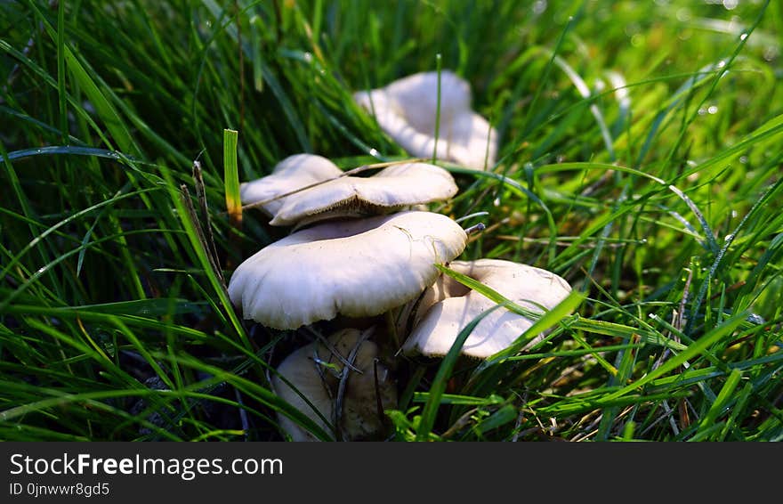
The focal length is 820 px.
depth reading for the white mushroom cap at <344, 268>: 0.243 m
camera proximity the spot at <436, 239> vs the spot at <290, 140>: the spot at <436, 239>
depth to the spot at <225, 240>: 0.305 m
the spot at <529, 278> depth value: 0.269 m
